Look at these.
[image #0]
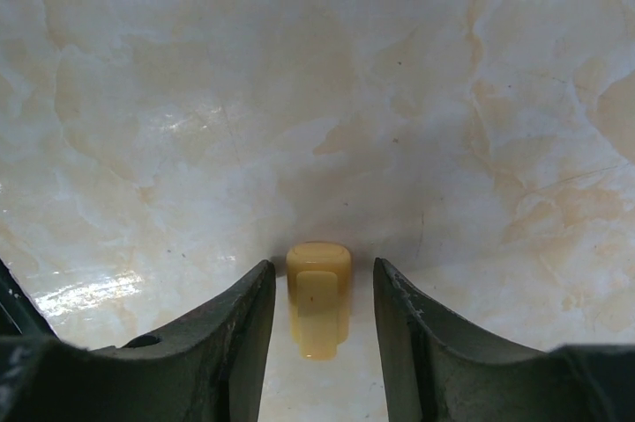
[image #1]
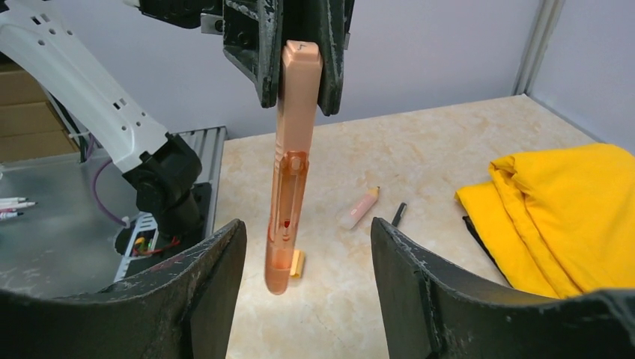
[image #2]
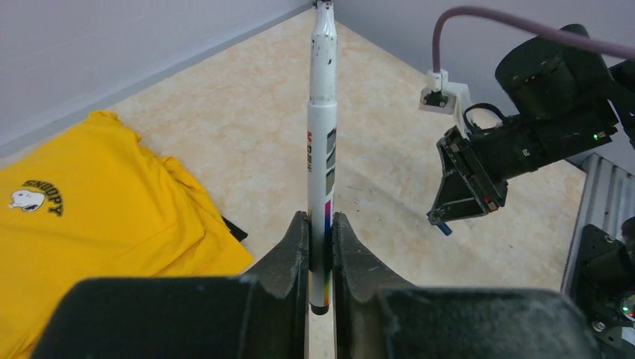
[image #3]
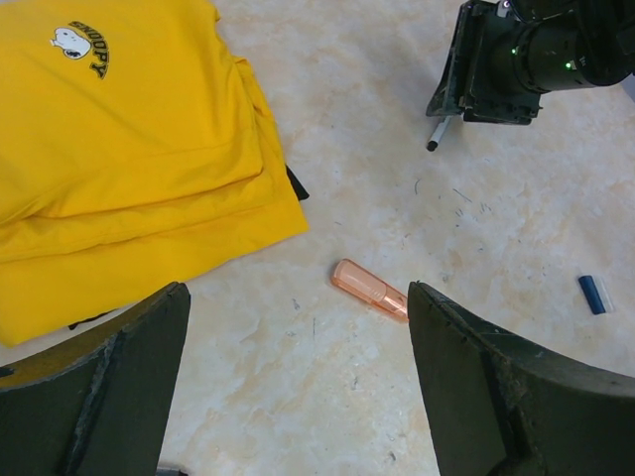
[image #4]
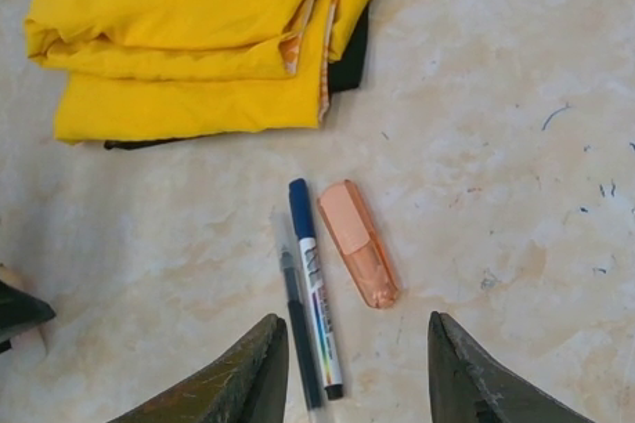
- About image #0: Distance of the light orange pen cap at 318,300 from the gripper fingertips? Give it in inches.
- roughly 0.6 in
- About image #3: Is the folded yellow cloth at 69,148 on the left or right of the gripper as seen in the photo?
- left
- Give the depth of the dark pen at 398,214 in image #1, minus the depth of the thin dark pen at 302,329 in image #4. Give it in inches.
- 5.1 in
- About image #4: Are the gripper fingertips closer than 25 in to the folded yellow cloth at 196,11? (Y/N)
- Y
